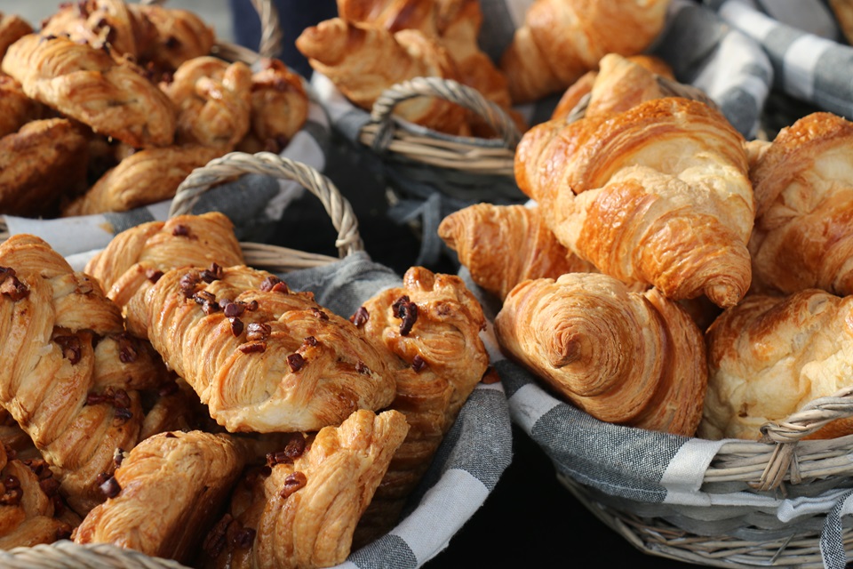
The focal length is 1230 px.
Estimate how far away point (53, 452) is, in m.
0.48
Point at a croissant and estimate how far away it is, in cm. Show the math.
Pixel: (423, 373)
Opposite edges: (386, 531), (439, 275)
Size in pixels = sqrt((439 - 386)^2 + (531 - 275)^2) = 261 px
True size ≈ 10.8 cm
Distance = focal length * true size / size in pixels = 1230 * 10.8 / 261 = 50.9 cm
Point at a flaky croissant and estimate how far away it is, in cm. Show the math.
Pixel: (259, 351)
Opposite edges: (129, 306), (390, 402)
Size in pixels = sqrt((390 - 129)^2 + (402 - 306)^2) = 278 px
True size ≈ 10.8 cm
Distance = focal length * true size / size in pixels = 1230 * 10.8 / 278 = 47.8 cm
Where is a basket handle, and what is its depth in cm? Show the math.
Pixel: (274, 170)
Opposite edges: (194, 170), (354, 212)
Size in pixels = sqrt((354 - 194)^2 + (212 - 170)^2) = 165 px
True size ≈ 7.9 cm
Distance = focal length * true size / size in pixels = 1230 * 7.9 / 165 = 58.9 cm
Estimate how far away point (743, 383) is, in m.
0.50
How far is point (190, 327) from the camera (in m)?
0.48
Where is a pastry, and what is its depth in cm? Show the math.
Pixel: (649, 195)
Opposite edges: (522, 138), (746, 241)
Size in pixels = sqrt((746 - 522)^2 + (241 - 138)^2) = 247 px
True size ≈ 10.3 cm
Distance = focal length * true size / size in pixels = 1230 * 10.3 / 247 = 51.3 cm
